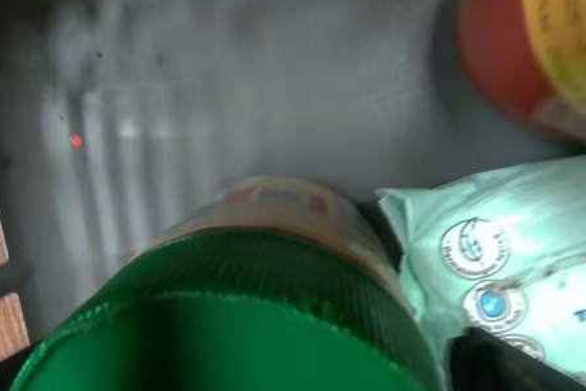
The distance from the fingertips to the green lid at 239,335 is 4.9 cm.
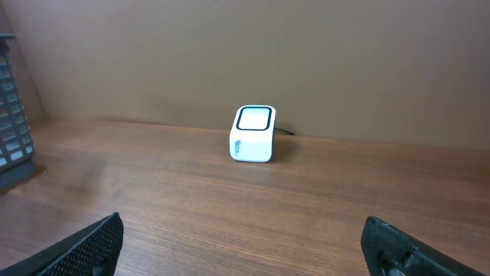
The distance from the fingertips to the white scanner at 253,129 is 43.4 cm.
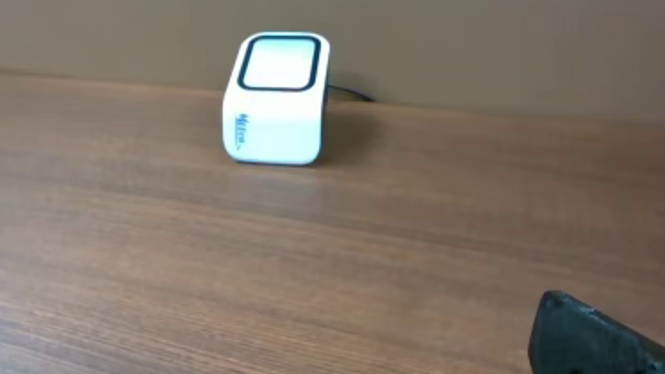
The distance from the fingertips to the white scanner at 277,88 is 43.3 cm.
